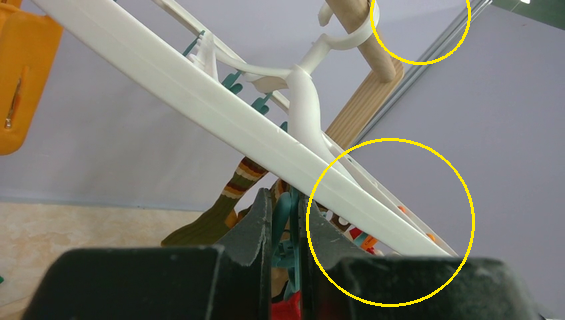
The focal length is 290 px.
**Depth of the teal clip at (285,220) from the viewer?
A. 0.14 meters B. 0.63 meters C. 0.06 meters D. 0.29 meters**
A. 0.14 meters

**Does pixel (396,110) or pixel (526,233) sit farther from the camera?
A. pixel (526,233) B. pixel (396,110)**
B. pixel (396,110)

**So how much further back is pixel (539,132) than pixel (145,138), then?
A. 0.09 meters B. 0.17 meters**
A. 0.09 meters

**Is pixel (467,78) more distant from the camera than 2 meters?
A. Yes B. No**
B. No

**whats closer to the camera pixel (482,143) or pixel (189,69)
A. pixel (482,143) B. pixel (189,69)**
B. pixel (189,69)

